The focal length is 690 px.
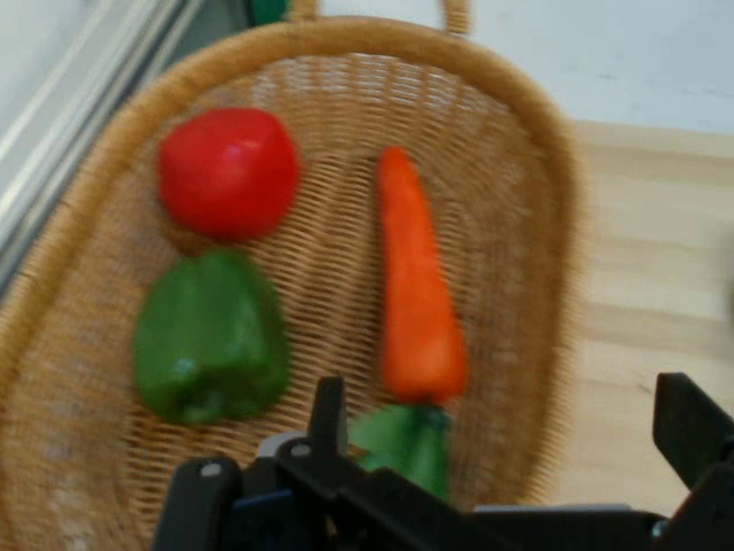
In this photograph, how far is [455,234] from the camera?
408 mm

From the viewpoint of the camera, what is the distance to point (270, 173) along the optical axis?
0.377 m

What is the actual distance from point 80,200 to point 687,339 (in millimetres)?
334

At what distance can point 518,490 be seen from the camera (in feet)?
0.932

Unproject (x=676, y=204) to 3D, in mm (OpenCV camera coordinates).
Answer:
(189, -43, 429)

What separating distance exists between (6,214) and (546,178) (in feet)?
1.207

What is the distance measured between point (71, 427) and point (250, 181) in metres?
0.151

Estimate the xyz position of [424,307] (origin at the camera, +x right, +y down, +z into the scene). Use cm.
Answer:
(2.9, 1.6, 34.7)

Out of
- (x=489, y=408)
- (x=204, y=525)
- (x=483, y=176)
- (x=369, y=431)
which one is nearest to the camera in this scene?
(x=204, y=525)

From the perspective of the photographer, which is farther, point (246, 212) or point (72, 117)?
point (72, 117)

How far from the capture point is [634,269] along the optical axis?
0.409 meters

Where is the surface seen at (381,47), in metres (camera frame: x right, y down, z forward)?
(0.008, -0.137, 0.420)

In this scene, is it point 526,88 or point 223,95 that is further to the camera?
point 223,95

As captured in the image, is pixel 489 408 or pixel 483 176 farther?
pixel 483 176

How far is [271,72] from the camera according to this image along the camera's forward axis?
429mm

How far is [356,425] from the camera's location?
11.97 inches

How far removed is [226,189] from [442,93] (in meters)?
0.148

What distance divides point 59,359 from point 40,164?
22.6 cm

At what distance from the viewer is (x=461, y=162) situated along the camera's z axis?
0.423 m

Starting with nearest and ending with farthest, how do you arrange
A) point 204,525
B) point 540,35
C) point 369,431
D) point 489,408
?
point 204,525
point 369,431
point 489,408
point 540,35

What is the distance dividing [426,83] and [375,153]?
0.053m

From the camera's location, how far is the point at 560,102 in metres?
0.492

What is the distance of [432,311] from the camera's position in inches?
13.59
